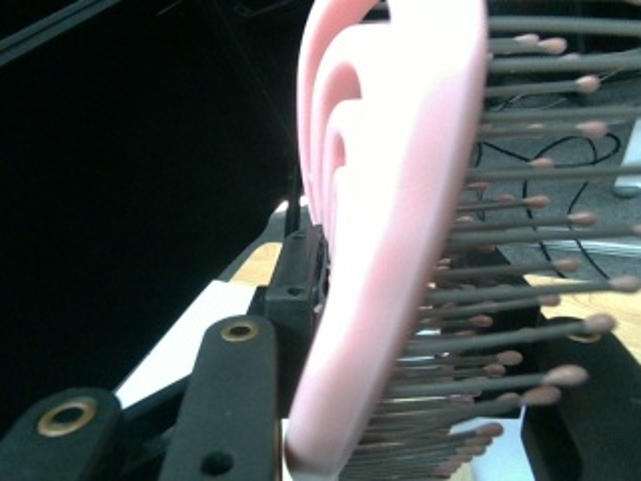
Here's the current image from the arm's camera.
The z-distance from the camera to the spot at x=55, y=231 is 103.1 centimeters.
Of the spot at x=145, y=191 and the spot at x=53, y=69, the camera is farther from the spot at x=145, y=191.
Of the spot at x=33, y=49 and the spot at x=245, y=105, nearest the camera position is the spot at x=33, y=49.
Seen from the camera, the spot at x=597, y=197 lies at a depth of 122.1 centimeters.
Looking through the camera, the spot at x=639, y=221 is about 110.0 centimeters away.
